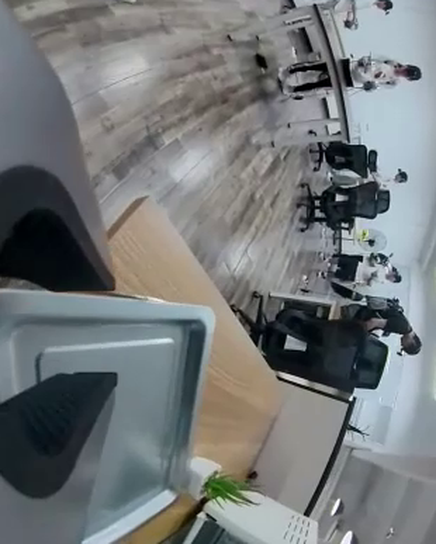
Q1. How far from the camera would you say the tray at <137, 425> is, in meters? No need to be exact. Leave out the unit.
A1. 0.15

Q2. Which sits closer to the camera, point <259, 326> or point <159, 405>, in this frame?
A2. point <159, 405>

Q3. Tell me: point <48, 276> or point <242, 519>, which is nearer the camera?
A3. point <48, 276>

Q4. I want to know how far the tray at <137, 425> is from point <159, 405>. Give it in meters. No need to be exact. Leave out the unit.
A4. 0.03

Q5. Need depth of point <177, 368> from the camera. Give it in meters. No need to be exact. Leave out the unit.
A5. 0.22

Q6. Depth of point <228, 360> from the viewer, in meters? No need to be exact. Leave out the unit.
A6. 0.32

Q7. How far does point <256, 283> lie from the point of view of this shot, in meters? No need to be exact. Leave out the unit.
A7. 1.96

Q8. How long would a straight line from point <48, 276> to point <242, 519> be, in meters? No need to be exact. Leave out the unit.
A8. 0.52

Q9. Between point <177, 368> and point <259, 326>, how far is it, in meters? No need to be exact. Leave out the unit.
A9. 1.54

